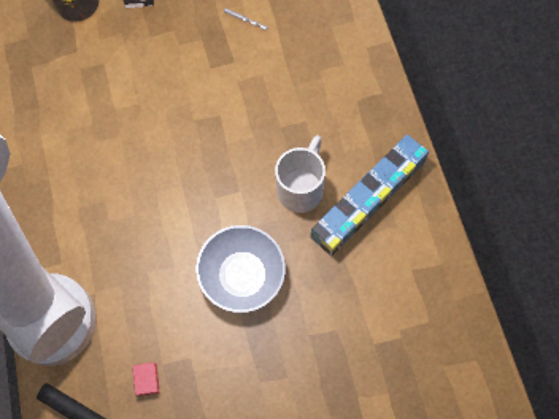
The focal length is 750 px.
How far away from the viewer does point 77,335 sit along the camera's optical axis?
3.326 feet

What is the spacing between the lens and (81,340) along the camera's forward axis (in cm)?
101.4

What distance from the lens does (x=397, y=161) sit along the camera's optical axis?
3.524 feet

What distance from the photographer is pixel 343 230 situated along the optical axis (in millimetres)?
1044

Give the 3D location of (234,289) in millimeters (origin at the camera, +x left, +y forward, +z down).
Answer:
(64, 1062, 112)

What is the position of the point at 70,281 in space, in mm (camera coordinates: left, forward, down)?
(293, 1038, 103)

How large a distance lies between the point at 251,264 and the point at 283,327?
0.098m

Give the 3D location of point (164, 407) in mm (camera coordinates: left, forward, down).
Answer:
(155, 1018, 266)

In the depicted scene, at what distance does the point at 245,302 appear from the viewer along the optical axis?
41.24 inches

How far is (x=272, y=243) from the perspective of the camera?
1048 mm

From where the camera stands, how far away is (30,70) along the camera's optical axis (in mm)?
1187

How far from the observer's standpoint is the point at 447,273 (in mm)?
1070

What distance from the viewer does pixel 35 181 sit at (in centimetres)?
112.4
